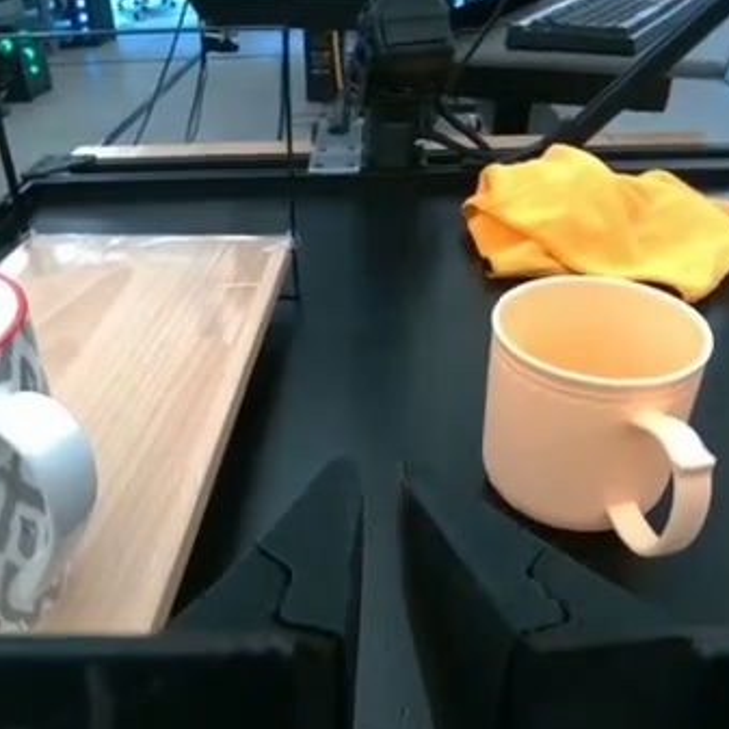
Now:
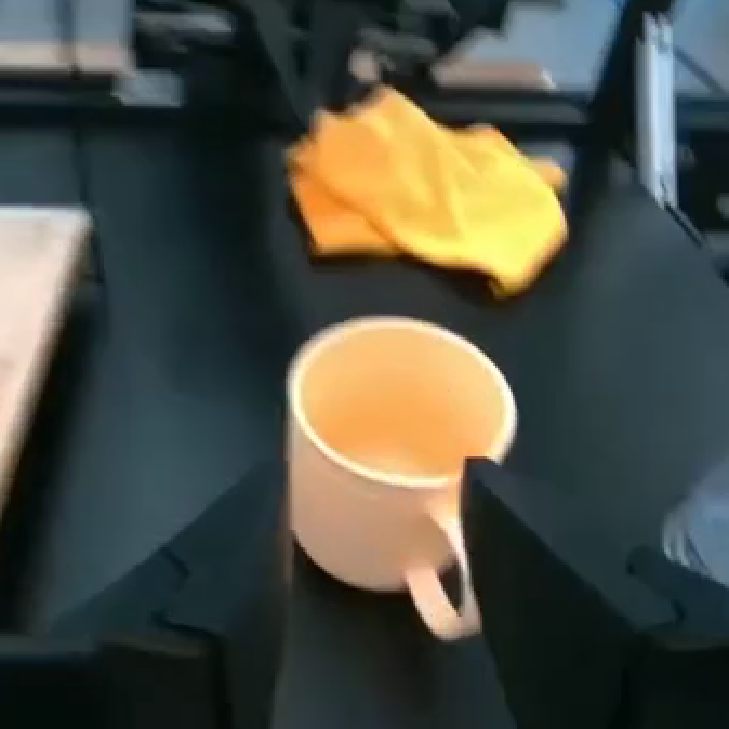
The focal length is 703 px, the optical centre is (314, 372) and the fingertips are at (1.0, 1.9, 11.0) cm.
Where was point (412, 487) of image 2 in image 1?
[618, 387]
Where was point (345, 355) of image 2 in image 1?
[538, 299]
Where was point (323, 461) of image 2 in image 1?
[522, 374]
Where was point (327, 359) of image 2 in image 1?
[521, 300]
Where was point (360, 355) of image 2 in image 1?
[553, 299]
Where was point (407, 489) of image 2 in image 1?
[612, 390]
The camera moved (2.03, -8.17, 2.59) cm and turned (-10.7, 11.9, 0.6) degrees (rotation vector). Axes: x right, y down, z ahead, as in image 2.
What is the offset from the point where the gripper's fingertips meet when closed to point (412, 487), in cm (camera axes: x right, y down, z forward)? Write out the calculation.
Match in image 1: (618, 387)
Lens distortion: small
Corrected for the turn = (618, 387) rotated by (10.7, -11.9, -0.6) degrees = (459, 255)
Parallax in y = 255 − 487 = -232 px
Pixels from centre = 255 − 372 = -117 px
Depth = (focal length × move down − pixels from centre × move ahead) / parallax = (703 × (-8.17) − (-117) × 2.59) / (-232) = (-5743.51 − (-303.03)) / (-232) = -5440.48 / (-232) = 23.5 cm
Right of the camera = (x − centre x) × depth / focal length = (412 − 314) × 23.5 / 703 = 3.3 cm
Down from the camera = (y − centre y) × depth / focal length = (487 − 372) × 23.5 / 703 = 3.8 cm
Offset = (right, down, depth) − fingertips = (3.3, 3.8, 23.5) − (1.0, 1.9, 11.0) = (2.3, 1.9, 12.5) cm
Between the fingers? no
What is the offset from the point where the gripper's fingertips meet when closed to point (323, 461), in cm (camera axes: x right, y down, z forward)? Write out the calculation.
Match in image 1: (522, 374)
Lens distortion: small
Corrected for the turn = (522, 374) rotated by (10.7, -11.9, -0.6) degrees = (371, 242)
Parallax in y = 242 − 461 = -219 px
Pixels from centre = 242 − 372 = -130 px
Depth = (focal length × move down − pixels from centre × move ahead) / parallax = (703 × (-8.17) − (-130) × 2.59) / (-219) = (-5743.51 − (-336.7)) / (-219) = -5406.81 / (-219) = 24.7 cm
Right of the camera = (x − centre x) × depth / focal length = (323 − 314) × 24.7 / 703 = 0.3 cm
Down from the camera = (y − centre y) × depth / focal length = (461 − 372) × 24.7 / 703 = 3.1 cm
Offset = (right, down, depth) − fingertips = (0.3, 3.1, 24.7) − (1.0, 1.9, 11.0) = (-0.7, 1.2, 13.7) cm
Between the fingers? no
